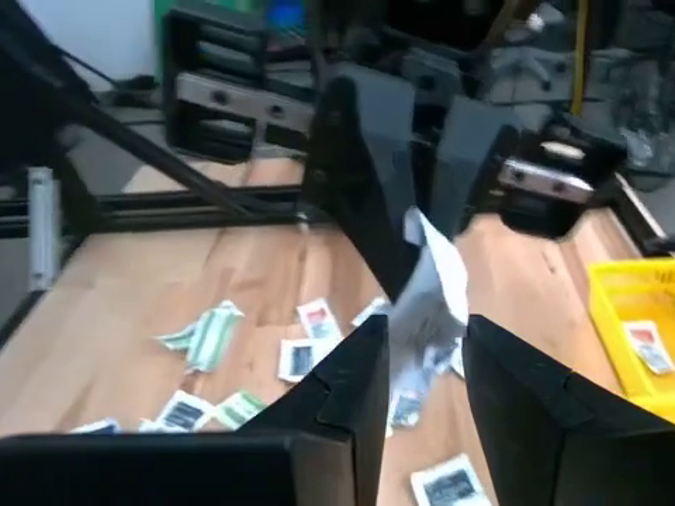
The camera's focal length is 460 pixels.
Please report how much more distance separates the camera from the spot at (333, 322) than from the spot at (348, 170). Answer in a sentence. The gap is 0.325 m.
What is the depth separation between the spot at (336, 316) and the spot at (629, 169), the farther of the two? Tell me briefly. Roughly 1.329 m farther from the camera.
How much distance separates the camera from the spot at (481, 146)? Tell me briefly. 0.155 m from the camera.
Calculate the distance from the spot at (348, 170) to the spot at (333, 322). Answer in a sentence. I get 0.342 m.
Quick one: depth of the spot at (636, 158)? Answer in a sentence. Its depth is about 1.801 m.
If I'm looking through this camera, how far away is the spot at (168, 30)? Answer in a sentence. I'd say 0.157 m.
